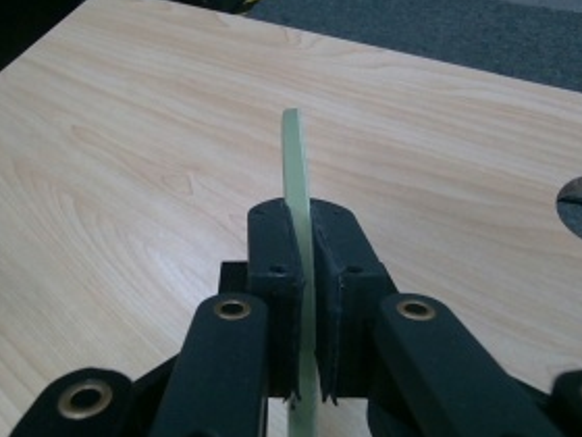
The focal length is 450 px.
Range to point column 129, row 200? A rough figure will do.
33 centimetres

Range to point column 377, row 292? A rough figure will do.
8 centimetres

Range to point column 549, row 150? A rough figure will do.
29 centimetres

Range to point column 138, row 288? A rough figure will do.
29 centimetres

Range to point column 572, row 277? A rough figure will do.
25 centimetres

Range to point column 210, row 59? A rough figure will do.
40 centimetres

how far away is point column 377, row 292 from point column 65, row 296
A rough figure will do.
28 centimetres

